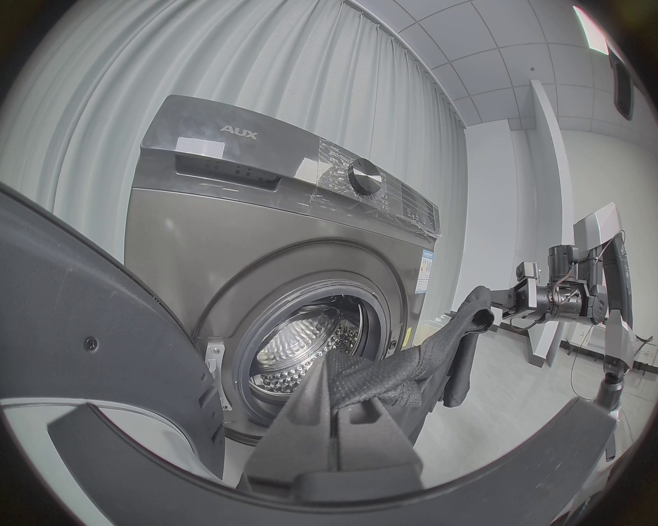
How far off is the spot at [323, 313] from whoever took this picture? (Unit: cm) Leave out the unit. 66.5
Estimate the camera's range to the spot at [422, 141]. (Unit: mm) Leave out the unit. 1270
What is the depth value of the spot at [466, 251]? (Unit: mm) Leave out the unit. 2009
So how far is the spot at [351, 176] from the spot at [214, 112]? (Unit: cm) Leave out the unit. 20.2
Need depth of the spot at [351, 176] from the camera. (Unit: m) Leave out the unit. 0.249
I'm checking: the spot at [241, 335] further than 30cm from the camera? no
